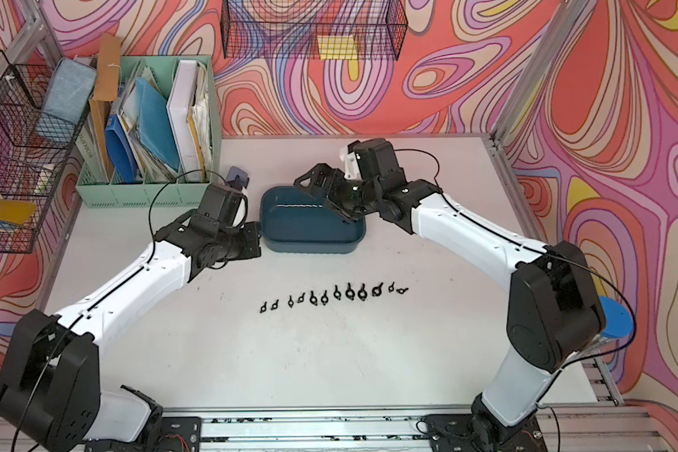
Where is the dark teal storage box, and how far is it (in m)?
(290, 222), 1.043 m
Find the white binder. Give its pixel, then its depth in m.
(189, 97), 0.943 m
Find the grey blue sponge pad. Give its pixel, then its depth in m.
(72, 81), 0.820 m
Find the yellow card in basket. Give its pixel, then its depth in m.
(17, 212), 0.689 m
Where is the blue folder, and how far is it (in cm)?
(157, 136), 97.6 cm
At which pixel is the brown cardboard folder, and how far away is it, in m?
(106, 90), 0.857 m
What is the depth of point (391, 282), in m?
0.941
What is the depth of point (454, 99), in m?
1.179
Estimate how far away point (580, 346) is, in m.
0.486
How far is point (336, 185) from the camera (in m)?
0.790
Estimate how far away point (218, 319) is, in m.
0.907
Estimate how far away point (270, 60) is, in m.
1.079
